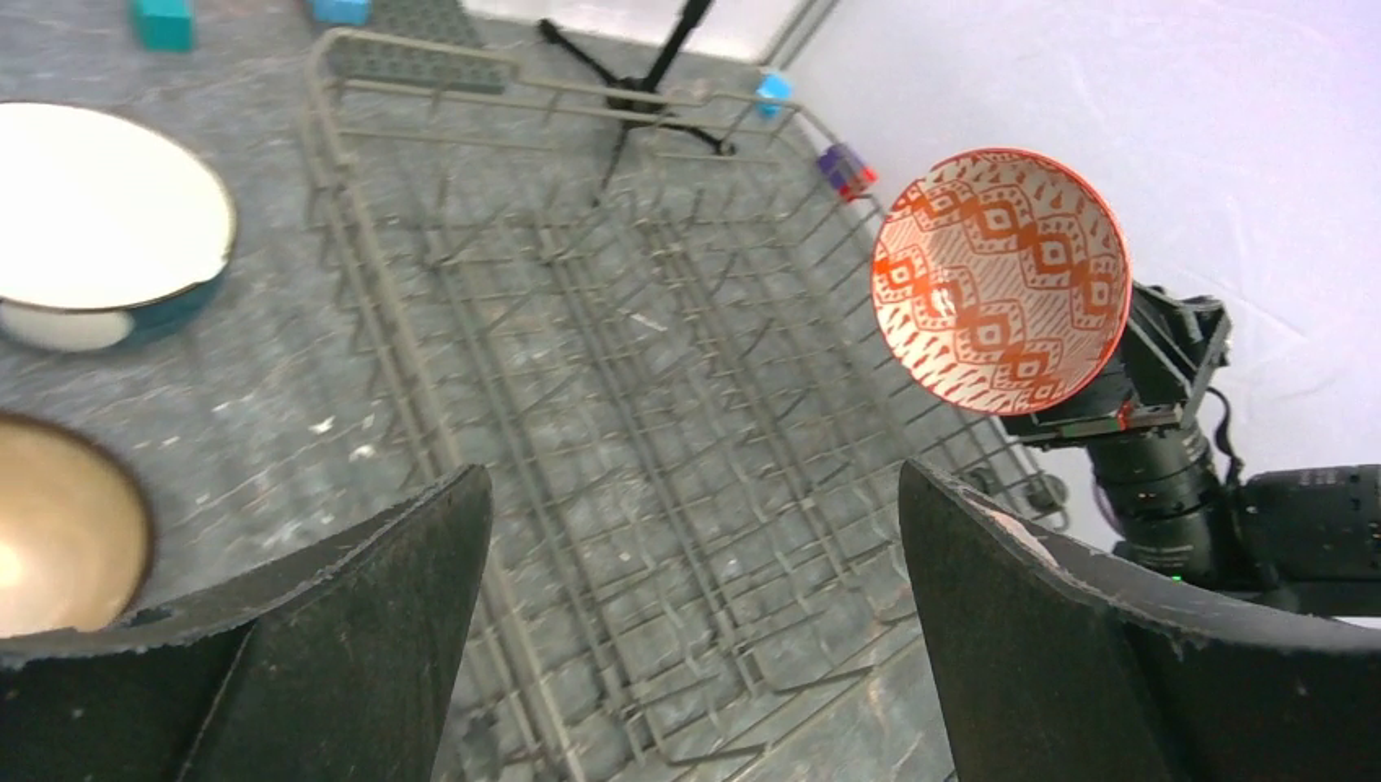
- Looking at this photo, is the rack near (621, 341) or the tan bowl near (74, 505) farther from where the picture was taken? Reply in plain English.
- The more distant is the rack.
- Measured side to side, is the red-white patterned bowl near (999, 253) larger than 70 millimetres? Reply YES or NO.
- YES
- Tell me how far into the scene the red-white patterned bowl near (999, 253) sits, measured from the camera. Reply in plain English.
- About 327 millimetres.
